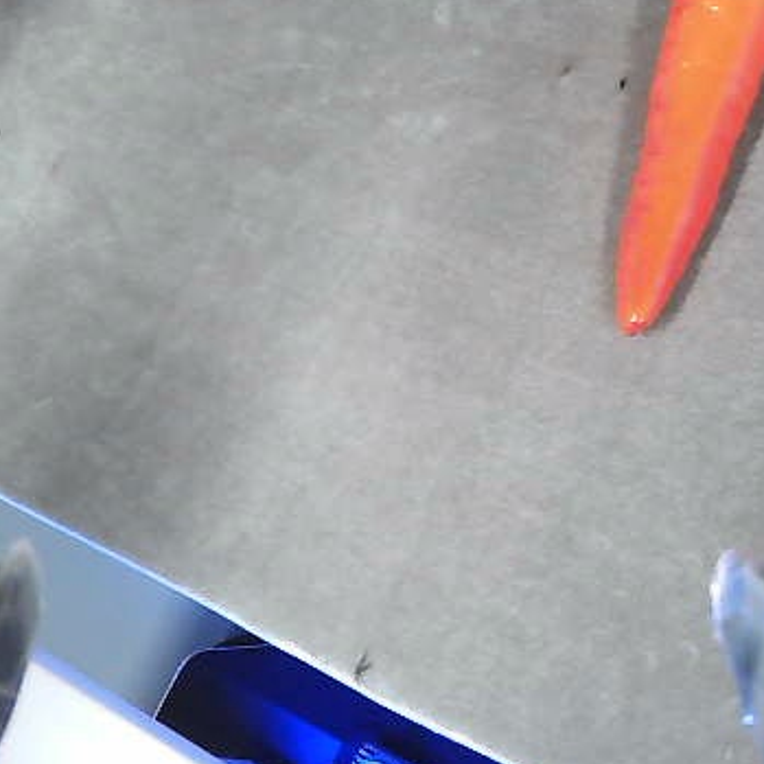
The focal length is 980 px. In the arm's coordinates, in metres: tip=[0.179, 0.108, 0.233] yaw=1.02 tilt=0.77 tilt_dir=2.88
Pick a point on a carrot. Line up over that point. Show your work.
Carrot: pixel (699, 143)
Spot straight below the gripper: (554, 690)
Offset right in the picture ≈ 0.063 m
Offset up in the picture ≈ 0.183 m
Picture right, in the arm's axes = (cos(yaw), sin(yaw)) = (cos(1.02), sin(1.02)) = (0.523, 0.852)
Picture up, in the arm's axes = (-sin(yaw), cos(yaw)) = (-0.852, 0.523)
Move = offset right × picture right + offset up × picture up = 0.063 × (0.523, 0.852) + 0.183 × (-0.852, 0.523) = (-0.123, 0.149) m
Goal = tip + move = (0.179, 0.108) + (-0.123, 0.149) = (0.056, 0.257) m
Distance to move = √((-0.123)² + 0.149²) = 0.193 m
Lined up before moving (within 0.02 m)? 0.193 ≥ 0.02, so no
